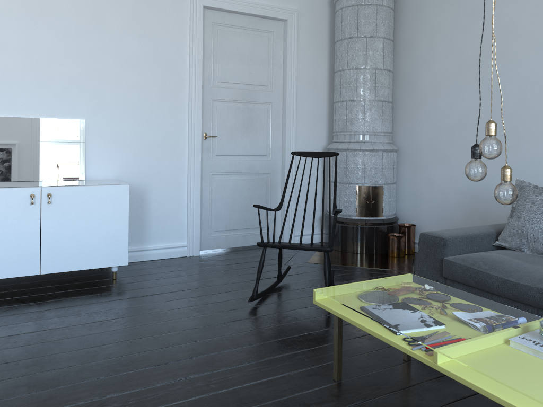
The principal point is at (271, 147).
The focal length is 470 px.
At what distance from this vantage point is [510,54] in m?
3.81

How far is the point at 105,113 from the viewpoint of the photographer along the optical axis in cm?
399

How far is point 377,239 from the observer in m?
4.56

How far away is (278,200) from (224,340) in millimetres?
2467

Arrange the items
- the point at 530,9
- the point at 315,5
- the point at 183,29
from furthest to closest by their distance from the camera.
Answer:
the point at 315,5 > the point at 183,29 > the point at 530,9

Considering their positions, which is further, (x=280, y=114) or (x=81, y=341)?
(x=280, y=114)

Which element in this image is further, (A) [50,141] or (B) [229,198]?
(B) [229,198]

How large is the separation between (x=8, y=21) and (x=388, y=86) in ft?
11.3

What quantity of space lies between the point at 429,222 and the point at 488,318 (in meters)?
6.44

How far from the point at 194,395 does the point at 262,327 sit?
0.78 metres

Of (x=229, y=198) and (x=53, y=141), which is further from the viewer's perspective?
(x=229, y=198)

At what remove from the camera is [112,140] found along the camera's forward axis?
403 centimetres

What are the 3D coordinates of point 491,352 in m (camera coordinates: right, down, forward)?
(4.33, 4.04, 9.20)

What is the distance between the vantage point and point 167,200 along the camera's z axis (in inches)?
168

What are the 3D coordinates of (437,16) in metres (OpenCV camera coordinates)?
(1.59, -1.26, 4.47)

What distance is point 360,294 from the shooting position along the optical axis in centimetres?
972

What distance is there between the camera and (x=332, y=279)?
337 centimetres

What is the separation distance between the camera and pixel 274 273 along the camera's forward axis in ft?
12.5

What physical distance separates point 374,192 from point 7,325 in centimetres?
321

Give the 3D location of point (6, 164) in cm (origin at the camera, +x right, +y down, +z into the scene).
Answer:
(-205, 13, 361)

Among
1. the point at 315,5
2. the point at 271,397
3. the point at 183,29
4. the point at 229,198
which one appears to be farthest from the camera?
the point at 315,5

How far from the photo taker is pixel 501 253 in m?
2.92

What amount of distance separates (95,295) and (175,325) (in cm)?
82
